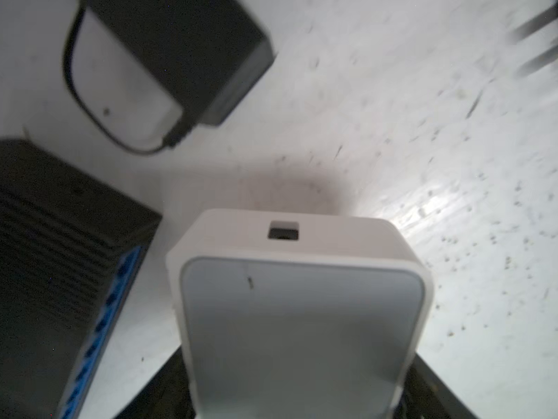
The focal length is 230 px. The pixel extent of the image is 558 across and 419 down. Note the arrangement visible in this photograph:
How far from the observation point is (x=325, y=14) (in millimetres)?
87

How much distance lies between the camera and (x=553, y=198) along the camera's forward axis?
97 mm

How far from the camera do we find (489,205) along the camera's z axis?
100mm

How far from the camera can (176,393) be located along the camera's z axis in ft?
0.240

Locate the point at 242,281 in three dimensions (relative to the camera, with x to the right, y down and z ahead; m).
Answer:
(-0.010, 0.018, 0.063)

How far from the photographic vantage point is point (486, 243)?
0.104 meters

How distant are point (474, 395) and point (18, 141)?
247 millimetres

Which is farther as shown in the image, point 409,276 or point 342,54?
point 342,54

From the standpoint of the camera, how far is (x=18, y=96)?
104 mm

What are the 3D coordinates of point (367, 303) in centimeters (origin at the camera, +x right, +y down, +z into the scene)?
(2.4, 2.3, 6.2)

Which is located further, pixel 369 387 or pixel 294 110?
pixel 294 110

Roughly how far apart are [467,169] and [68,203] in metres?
0.158

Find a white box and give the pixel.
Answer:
(299,318)

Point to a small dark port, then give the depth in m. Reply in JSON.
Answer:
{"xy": [283, 230], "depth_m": 0.071}

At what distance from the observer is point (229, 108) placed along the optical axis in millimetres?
91

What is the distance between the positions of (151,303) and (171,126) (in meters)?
0.083

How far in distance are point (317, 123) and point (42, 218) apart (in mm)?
104

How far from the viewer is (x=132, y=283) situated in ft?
0.387

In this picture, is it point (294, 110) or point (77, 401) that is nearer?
point (294, 110)
